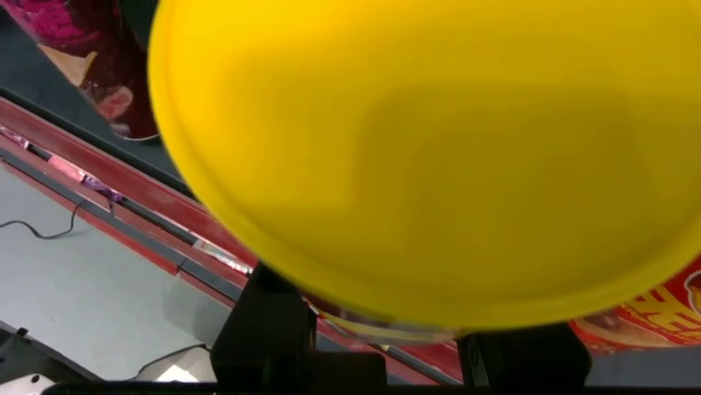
<question>What's the distance from my viewpoint to the surface at (92, 117) in metres?</question>
<answer>The depth is 0.368 metres.</answer>
<question>For my depth test, please say which of the surface at (668, 369) and the surface at (594, 337) is the farther object.</question>
<answer>The surface at (668, 369).</answer>
<question>Need depth of the surface at (70, 345) from the camera. I need it in metres.</question>
<answer>The depth is 1.163 metres.</answer>
<question>Give me the depth of the surface at (199, 283). I need it in metres.</question>
<answer>Roughly 1.143 metres from the viewpoint.</answer>
<question>I want to know how far the surface at (139, 260) is from the camera. I need it in metres.</question>
<answer>The surface at (139, 260) sits about 1.251 metres away.</answer>
<question>Determine the distance from the surface at (139, 260) to the surface at (92, 117). I need it in metres.</question>
<answer>1.041 metres</answer>
